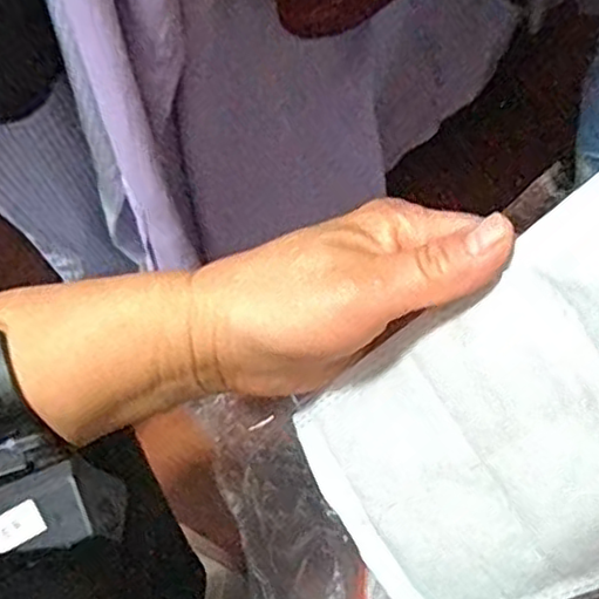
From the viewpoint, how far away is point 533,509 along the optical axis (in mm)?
248

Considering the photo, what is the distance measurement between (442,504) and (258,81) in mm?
250

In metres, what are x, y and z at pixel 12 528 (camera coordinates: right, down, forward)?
(-0.100, 0.081, 0.261)

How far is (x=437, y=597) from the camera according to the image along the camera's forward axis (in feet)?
0.918

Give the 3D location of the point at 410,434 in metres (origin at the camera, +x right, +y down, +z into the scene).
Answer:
(0.042, 0.051, 0.275)

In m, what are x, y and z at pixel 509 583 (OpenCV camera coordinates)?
(0.078, 0.106, 0.260)

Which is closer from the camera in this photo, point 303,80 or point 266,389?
point 266,389

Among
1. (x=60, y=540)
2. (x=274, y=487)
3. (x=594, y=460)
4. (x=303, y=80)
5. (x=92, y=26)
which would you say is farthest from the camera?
(x=274, y=487)

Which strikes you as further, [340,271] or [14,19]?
[14,19]

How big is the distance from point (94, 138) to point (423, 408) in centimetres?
22.1

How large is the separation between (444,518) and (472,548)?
0.015 m

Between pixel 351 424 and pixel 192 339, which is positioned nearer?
pixel 192 339

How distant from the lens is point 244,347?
253 mm

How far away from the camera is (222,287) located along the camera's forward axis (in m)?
0.256

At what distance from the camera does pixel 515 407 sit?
0.249 metres

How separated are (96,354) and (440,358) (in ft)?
0.390

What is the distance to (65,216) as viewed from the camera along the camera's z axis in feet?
1.395

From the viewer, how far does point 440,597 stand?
280mm

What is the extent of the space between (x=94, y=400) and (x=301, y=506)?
1.161 feet

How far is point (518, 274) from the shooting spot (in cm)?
23.9

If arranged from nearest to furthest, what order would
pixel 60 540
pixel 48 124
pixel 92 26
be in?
pixel 60 540 → pixel 92 26 → pixel 48 124

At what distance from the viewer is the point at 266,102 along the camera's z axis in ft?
1.420

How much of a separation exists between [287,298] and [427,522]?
0.104 metres
